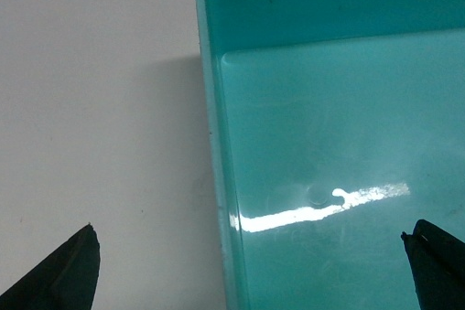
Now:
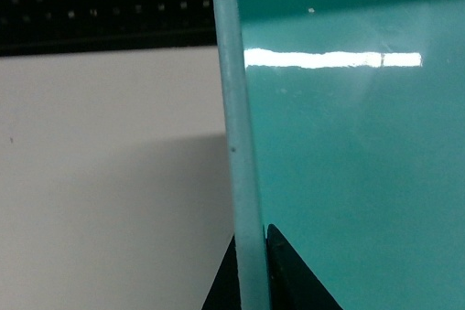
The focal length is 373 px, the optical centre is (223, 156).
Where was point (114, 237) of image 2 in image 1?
[80, 128]
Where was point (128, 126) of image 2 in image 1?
[80, 10]
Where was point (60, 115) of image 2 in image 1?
[0, 6]
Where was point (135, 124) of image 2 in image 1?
[87, 7]
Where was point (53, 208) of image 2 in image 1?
[6, 105]
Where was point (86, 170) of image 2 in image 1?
[38, 62]
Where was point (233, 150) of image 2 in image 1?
moved
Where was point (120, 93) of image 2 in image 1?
out of view
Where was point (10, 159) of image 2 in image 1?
out of view
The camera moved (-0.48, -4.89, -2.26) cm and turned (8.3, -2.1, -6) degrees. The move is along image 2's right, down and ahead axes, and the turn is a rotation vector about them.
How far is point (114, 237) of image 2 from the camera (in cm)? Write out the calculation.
Same point in image 1: (80, 128)
Lens distortion: small
With the camera's turn undone = (80, 128) rotated by (-8.3, 2.1, 6) degrees = (97, 168)
Shift in y = 168 - 237 = -69 px
Pixels from centre = 168 - 156 = 12 px
Depth = (focal length × move down - pixels from centre × move ahead) / shift = (373 × (-4.89) - 12 × (-2.26)) / (-69) = (-1823.97 - (-27.12)) / (-69) = -1796.85 / (-69) = 26.0 cm
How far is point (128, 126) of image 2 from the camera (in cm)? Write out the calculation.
Same point in image 1: (80, 10)
Lens distortion: small
With the camera's turn undone = (80, 10) rotated by (-8.3, 2.1, 6) degrees = (114, 58)
Shift in y = 58 - 126 = -68 px
Pixels from centre = 58 - 156 = -98 px
Depth = (focal length × move down - pixels from centre × move ahead) / shift = (373 × (-4.89) - (-98) × (-2.26)) / (-68) = (-1823.97 - 221.48) / (-68) = -2045.45 / (-68) = 30.1 cm
